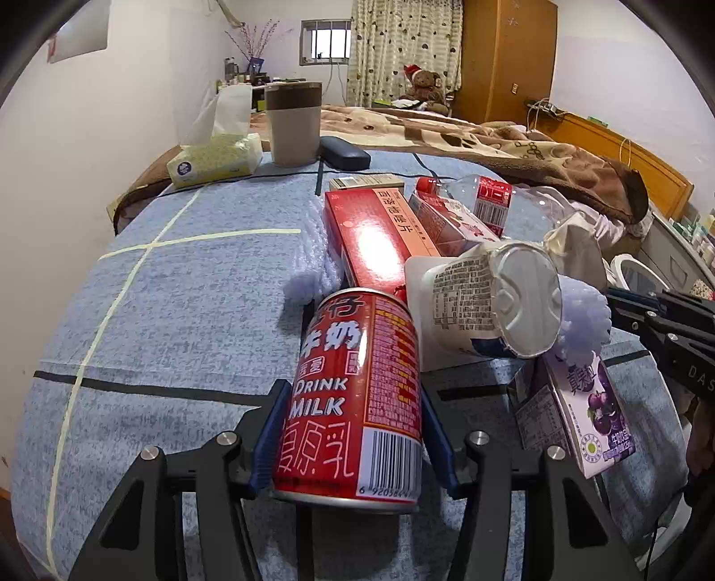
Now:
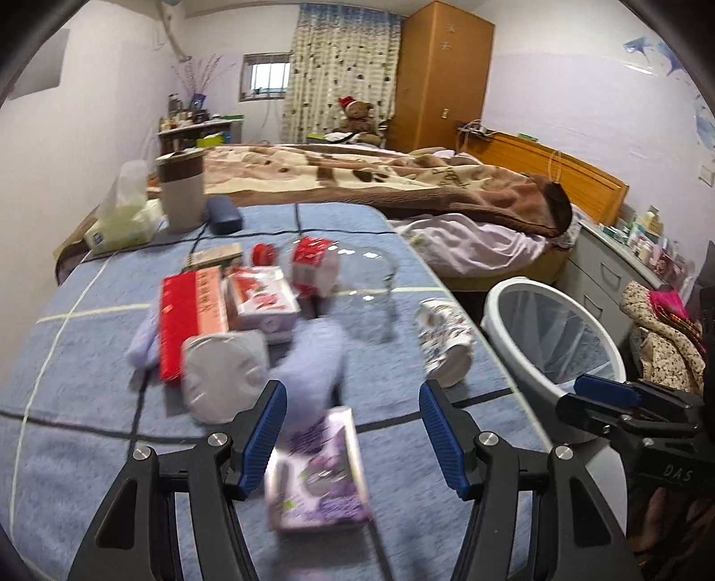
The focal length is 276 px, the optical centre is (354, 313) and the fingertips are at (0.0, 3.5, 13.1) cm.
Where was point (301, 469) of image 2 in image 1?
[586, 408]
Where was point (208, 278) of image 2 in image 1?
[391, 197]
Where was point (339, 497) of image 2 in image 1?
[617, 432]
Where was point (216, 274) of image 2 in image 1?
[399, 195]
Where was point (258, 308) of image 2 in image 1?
[476, 236]
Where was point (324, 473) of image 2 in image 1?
[603, 410]
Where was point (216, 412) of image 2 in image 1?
[530, 342]
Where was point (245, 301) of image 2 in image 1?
[458, 226]
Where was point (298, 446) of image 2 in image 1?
[575, 384]
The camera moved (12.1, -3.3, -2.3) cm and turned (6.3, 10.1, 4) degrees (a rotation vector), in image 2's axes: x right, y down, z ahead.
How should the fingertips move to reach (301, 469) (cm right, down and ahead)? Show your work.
Same point in image 1: (586, 408)
Lens distortion: too large to triangulate
Depth by eye ~ 12.2 cm
Right of the camera ~ -2.7 cm
Down from the camera ~ 7.9 cm
Offset = (right, down, depth) - fingertips = (-2.7, 7.9, 12.2) - (0.0, 3.5, 13.1) = (-2.7, 4.4, -0.9) cm
Between the fingers? no
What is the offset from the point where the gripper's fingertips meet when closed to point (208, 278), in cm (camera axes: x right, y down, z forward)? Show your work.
Same point in image 1: (391, 197)
Lens distortion: too large to triangulate
Depth by eye ~ 22.4 cm
Right of the camera ~ -13.3 cm
Down from the camera ~ -3.2 cm
Offset = (right, down, depth) - fingertips = (-13.3, -3.2, 22.4) - (0.0, 3.5, 13.1) = (-13.3, -6.7, 9.3) cm
Between the fingers? no
